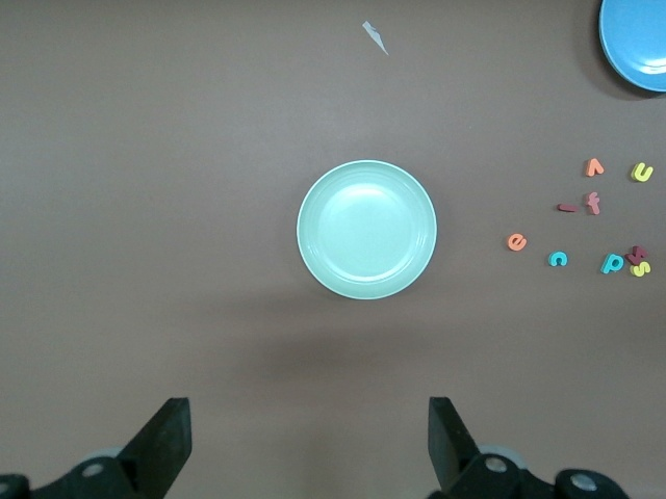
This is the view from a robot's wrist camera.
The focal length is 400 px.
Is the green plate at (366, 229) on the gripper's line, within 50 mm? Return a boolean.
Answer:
false
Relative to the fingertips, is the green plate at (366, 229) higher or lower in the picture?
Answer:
In the picture, the green plate at (366, 229) appears higher than the fingertips.
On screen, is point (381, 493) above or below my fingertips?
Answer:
Point (381, 493) appears below the fingertips in the shot.
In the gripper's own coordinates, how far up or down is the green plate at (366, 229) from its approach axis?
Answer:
The gripper should go 61 mm up.
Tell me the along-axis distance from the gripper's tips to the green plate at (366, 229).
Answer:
Around 433 mm to go.
